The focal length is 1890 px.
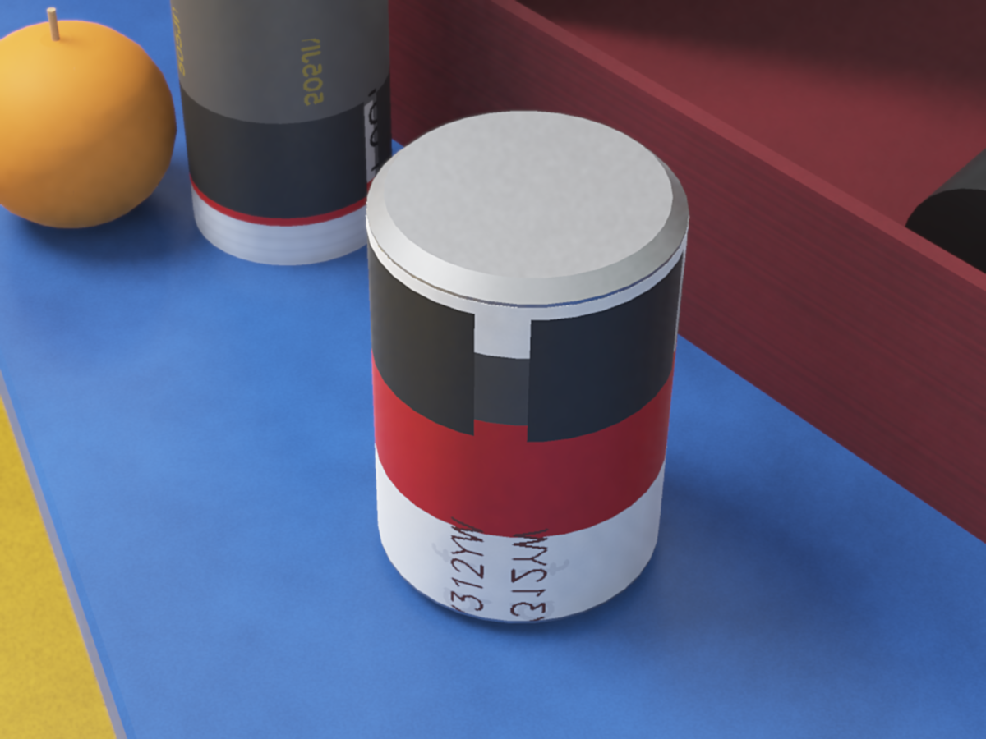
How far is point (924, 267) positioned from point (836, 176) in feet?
0.509

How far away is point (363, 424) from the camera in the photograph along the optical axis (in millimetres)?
534

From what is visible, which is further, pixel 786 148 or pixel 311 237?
pixel 786 148

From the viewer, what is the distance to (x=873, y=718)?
1.496 ft

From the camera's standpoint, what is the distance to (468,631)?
476 millimetres

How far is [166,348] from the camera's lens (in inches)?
21.99

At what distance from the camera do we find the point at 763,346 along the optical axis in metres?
0.537

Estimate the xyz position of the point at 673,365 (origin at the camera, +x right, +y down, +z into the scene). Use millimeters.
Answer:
(43, -1, 453)

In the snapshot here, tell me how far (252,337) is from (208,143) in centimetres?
6.1

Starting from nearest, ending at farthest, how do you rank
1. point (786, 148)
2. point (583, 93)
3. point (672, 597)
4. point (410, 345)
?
1. point (410, 345)
2. point (672, 597)
3. point (583, 93)
4. point (786, 148)

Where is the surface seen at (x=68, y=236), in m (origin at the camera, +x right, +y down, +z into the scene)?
(-0.135, -0.042, 0.600)

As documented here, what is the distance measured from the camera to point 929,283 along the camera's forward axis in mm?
476

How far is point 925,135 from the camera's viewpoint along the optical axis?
2.114ft

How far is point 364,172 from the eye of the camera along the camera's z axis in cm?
58.1

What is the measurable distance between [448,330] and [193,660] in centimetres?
11.5

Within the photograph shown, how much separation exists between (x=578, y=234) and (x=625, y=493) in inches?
2.83

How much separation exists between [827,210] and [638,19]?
0.751 ft

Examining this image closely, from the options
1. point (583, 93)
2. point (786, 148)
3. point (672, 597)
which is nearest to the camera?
point (672, 597)

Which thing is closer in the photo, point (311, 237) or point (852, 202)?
point (852, 202)

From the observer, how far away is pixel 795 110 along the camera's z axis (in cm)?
65.5

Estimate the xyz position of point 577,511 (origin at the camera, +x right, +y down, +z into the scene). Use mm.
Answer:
(20, 34, 450)

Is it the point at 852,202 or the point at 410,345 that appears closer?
the point at 410,345

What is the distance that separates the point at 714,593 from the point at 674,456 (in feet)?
0.169
